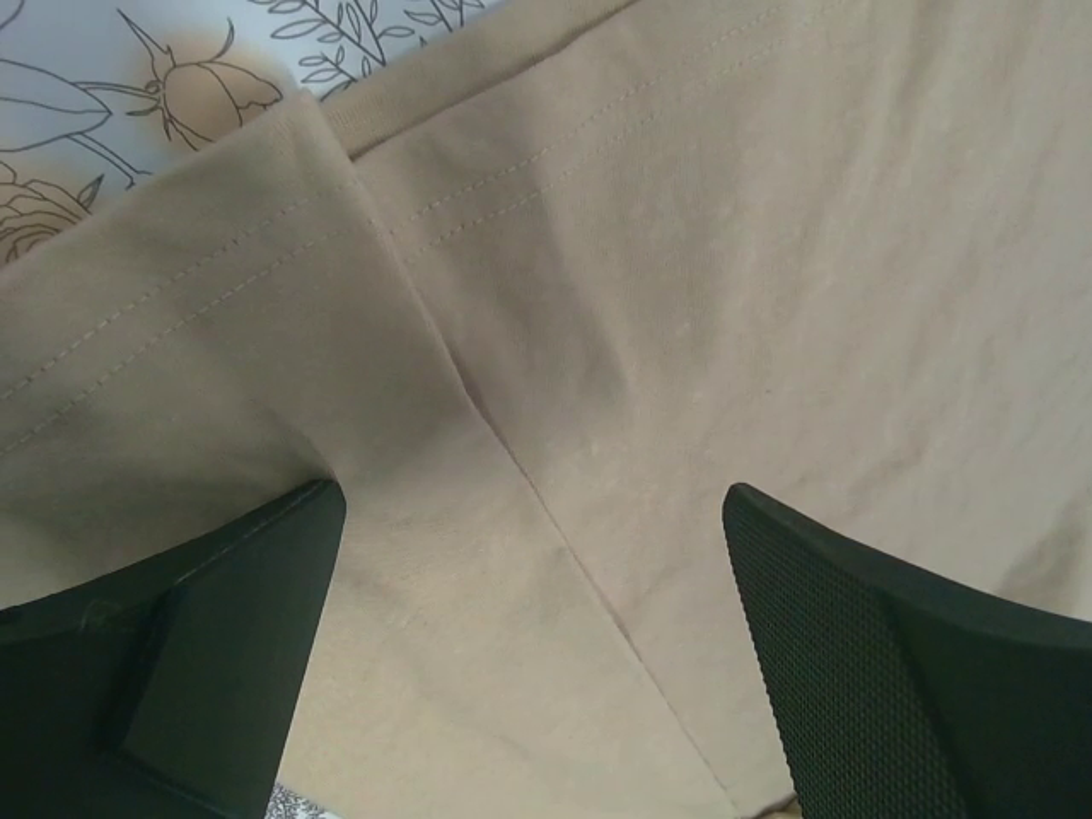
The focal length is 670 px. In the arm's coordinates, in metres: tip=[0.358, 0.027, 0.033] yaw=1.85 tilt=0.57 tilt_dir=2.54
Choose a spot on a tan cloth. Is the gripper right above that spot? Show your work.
Tan cloth: at (635, 260)
Going straight down, the gripper lands at: (491, 452)
Offset right in the picture ≈ 0.036 m
Offset up in the picture ≈ 0.044 m
Picture right, in the arm's axes = (cos(yaw), sin(yaw)) = (cos(1.85), sin(1.85)) = (-0.276, 0.961)
Picture up, in the arm's axes = (-sin(yaw), cos(yaw)) = (-0.961, -0.276)
Move = offset right × picture right + offset up × picture up = 0.036 × (-0.276, 0.961) + 0.044 × (-0.961, -0.276) = (-0.052, 0.022) m
New position = tip + move = (0.358, 0.027) + (-0.052, 0.022) = (0.306, 0.049) m
Distance to move = √((-0.052)² + 0.022²) = 0.056 m
Lined up (within 0.02 m)? 0.056 ≥ 0.02, so no
